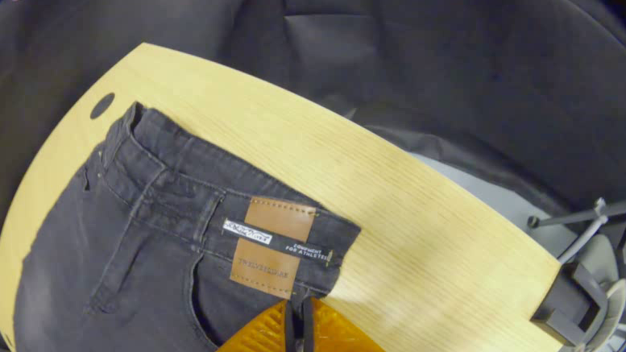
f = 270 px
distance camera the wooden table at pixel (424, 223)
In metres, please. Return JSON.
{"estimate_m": 0.150}
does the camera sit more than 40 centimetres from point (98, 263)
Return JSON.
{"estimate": false}
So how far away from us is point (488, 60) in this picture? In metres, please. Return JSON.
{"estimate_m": 0.494}
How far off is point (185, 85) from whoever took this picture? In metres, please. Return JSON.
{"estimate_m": 0.255}
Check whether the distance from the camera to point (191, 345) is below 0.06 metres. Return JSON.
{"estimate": false}
